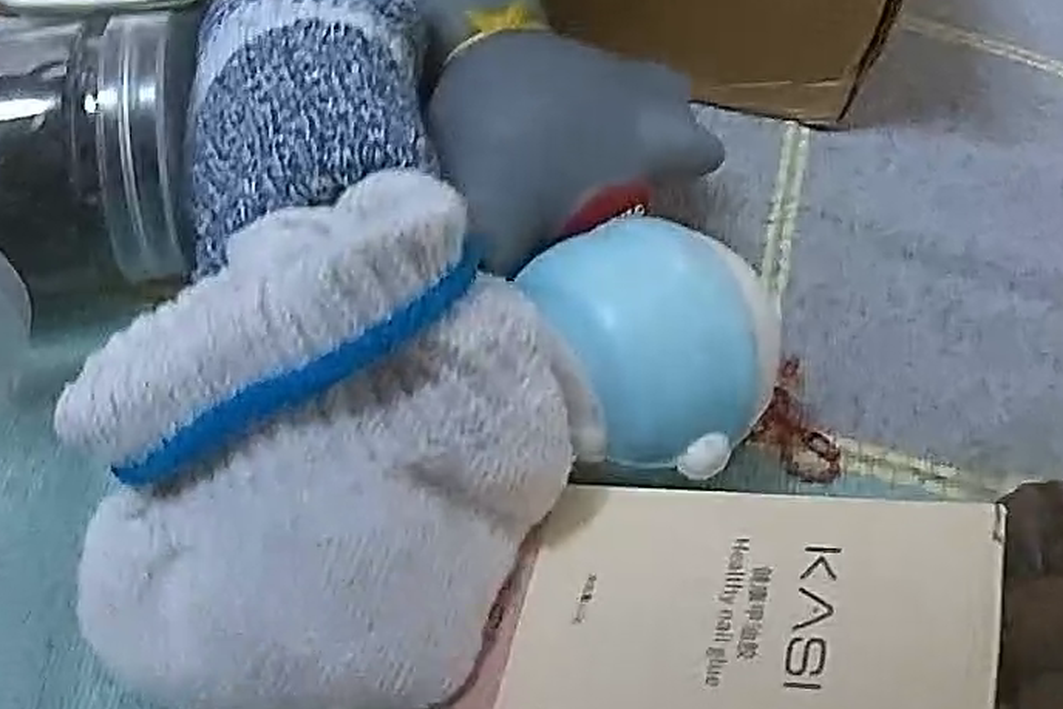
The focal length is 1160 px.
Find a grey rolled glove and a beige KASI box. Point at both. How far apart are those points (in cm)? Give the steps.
Grey rolled glove: pixel (334, 470), depth ≈ 15.1 cm
Beige KASI box: pixel (748, 652), depth ≈ 15.4 cm
Offset across the image ≈ 6.1 cm
Depth offset = 15.4 - 15.1 = 0.3 cm
Distance = sqrt(offset across the image^2 + depth offset^2) = sqrt(6.1^2 + 0.3^2) = 6.1 cm
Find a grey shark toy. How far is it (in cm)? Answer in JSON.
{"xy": [566, 111], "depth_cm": 20.7}
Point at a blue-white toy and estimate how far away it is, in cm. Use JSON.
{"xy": [657, 342], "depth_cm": 18.1}
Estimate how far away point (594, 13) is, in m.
0.245
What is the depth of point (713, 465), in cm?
18.9
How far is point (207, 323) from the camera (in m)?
0.149
